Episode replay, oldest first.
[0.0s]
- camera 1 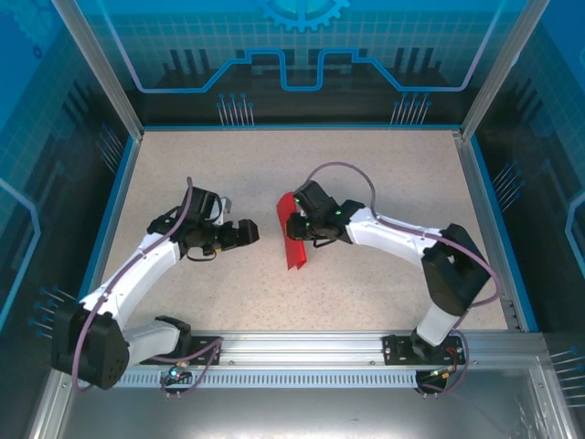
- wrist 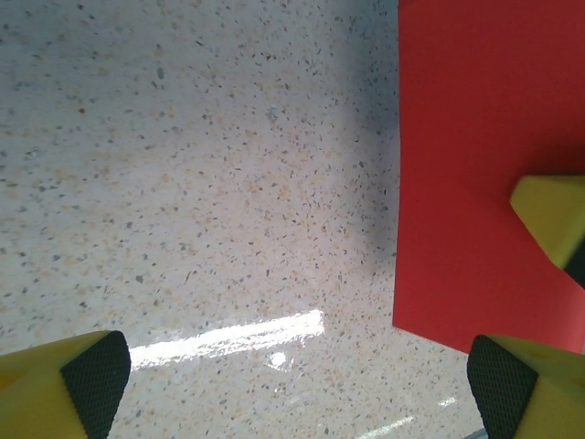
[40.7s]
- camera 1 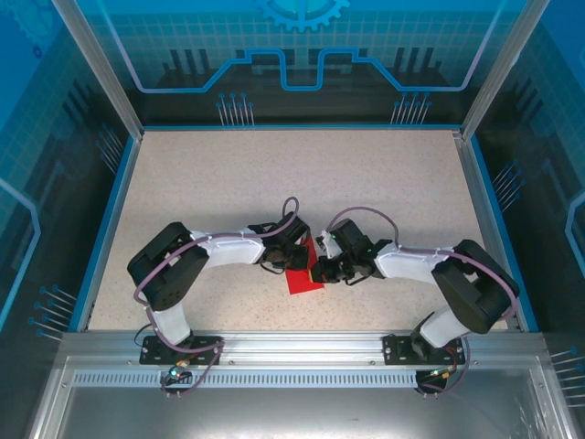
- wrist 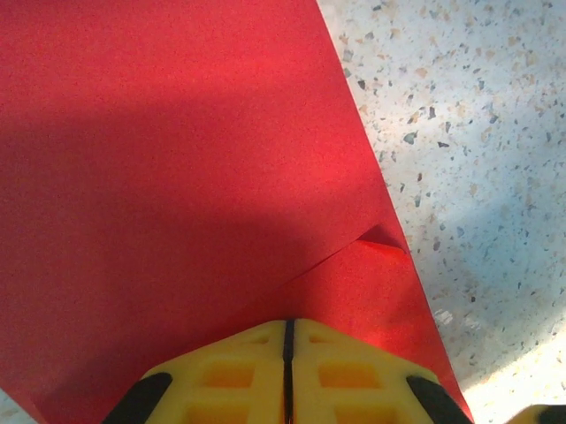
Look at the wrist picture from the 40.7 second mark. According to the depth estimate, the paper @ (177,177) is 8 cm from the camera.
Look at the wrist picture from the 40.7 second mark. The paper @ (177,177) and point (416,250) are 7 cm apart.
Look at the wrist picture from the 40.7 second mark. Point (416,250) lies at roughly 10 cm from the camera.
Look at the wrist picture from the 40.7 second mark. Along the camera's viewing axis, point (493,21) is 10 cm out.
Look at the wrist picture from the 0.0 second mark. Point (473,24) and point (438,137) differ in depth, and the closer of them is point (473,24).
